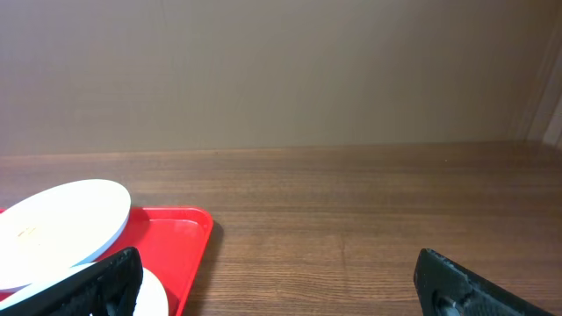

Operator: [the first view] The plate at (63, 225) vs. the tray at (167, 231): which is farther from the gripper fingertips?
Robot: plate
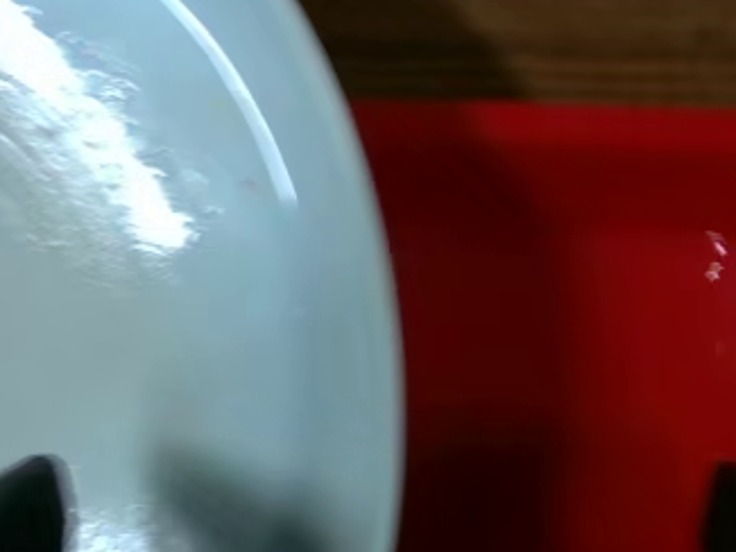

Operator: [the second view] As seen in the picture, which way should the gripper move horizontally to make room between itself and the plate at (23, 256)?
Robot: right
